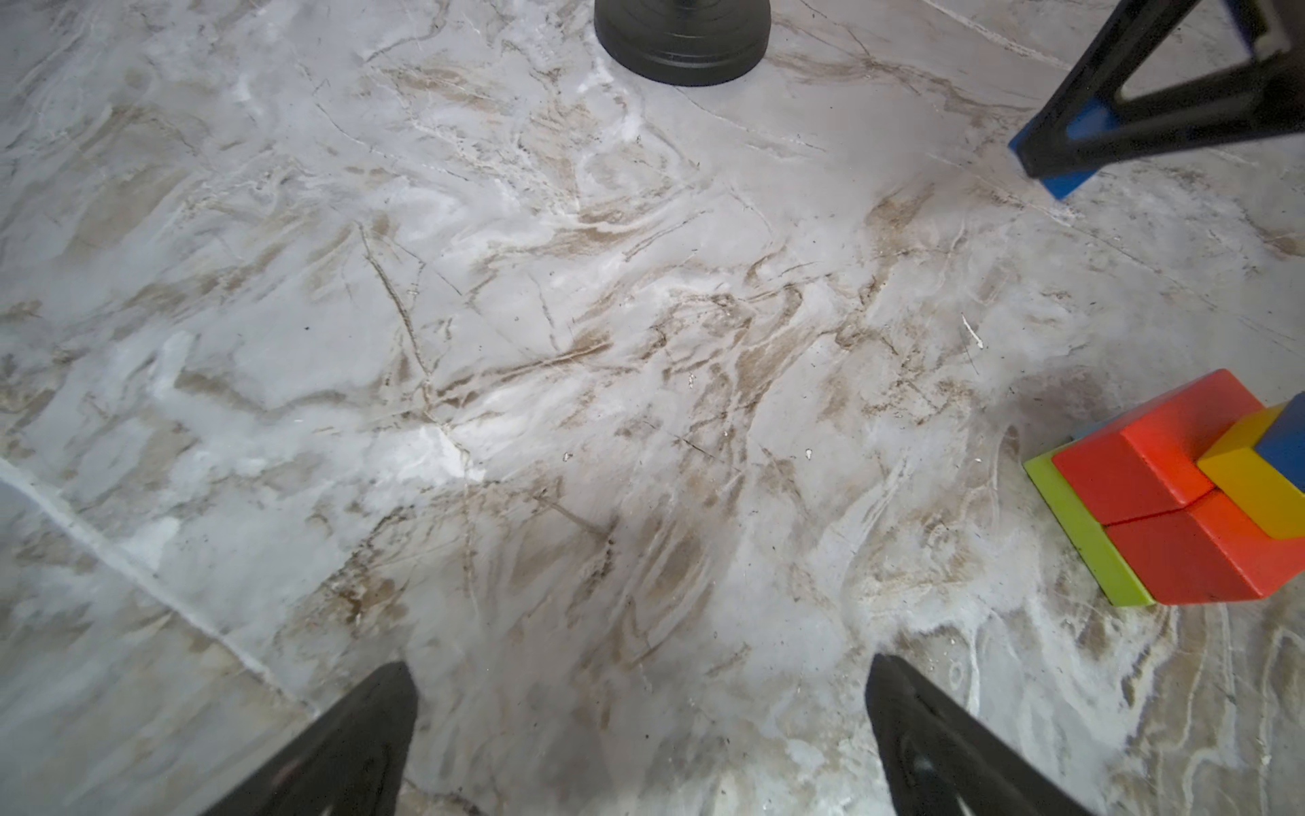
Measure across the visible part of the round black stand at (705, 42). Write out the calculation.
Physical size ~ 10.5 cm
Edges: (600, 42), (767, 42)
Apparent size = 767 - 600 = 167 px
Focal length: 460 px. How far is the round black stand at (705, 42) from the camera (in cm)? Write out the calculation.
Depth = focal length * physical size / apparent size = 460 * 10.5 / 167 = 28.9 cm
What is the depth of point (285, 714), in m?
0.154
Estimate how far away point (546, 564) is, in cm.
17.7
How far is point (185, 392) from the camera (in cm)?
19.3
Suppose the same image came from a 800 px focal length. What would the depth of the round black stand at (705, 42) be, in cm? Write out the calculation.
Depth = focal length * physical size / apparent size = 800 * 10.5 / 167 = 50.3 cm
